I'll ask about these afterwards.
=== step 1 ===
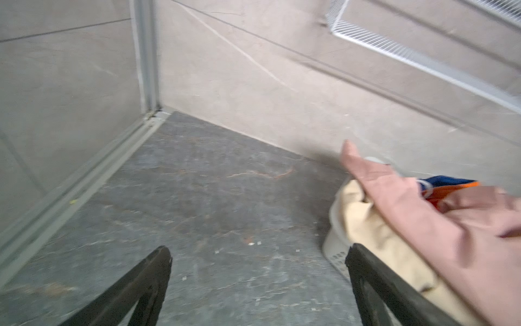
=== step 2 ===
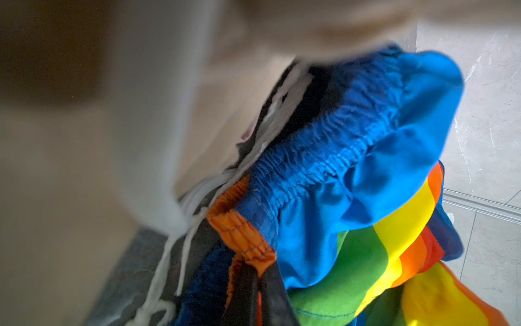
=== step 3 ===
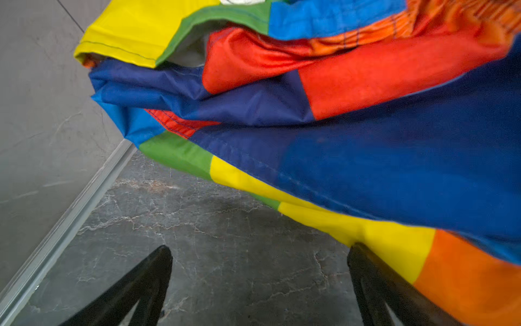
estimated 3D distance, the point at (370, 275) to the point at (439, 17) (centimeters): 9.9
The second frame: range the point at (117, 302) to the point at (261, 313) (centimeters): 5.2
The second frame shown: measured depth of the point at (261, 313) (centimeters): 6.4
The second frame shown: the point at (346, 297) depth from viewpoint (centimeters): 10.2
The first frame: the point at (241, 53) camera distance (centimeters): 41.1
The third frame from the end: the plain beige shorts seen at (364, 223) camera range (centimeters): 24.1
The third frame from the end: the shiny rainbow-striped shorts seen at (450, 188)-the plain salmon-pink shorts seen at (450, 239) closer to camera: plain salmon-pink shorts
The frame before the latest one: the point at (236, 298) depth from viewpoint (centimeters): 6.5
